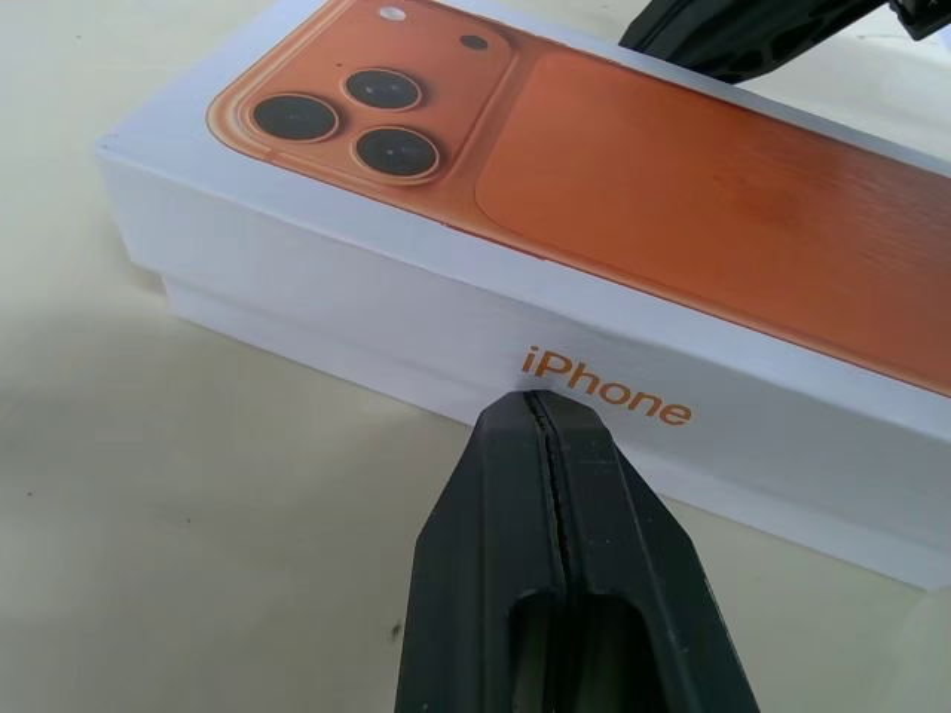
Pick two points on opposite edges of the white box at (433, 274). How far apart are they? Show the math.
True size ≈ 16.9 cm
Endpoints: (154, 99), (933, 587)
Size in pixels = √((933 - 154)² + (587 - 99)²) = 919 px
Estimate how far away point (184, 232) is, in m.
0.093
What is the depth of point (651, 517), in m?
0.065
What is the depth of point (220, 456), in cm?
10.2
